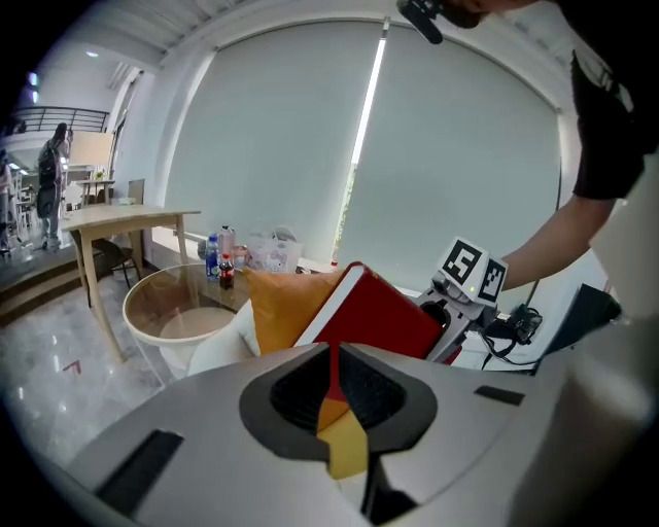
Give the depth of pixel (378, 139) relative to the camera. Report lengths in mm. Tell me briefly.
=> It's roughly 703 mm from the lens.
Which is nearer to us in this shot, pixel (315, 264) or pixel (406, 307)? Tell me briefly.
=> Pixel (406, 307) is nearer.
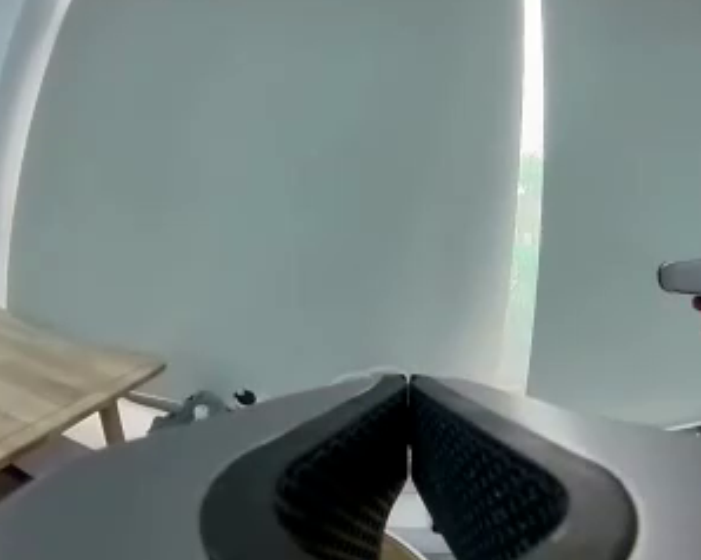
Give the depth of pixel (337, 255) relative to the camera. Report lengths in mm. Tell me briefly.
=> It's roughly 964 mm from the lens.
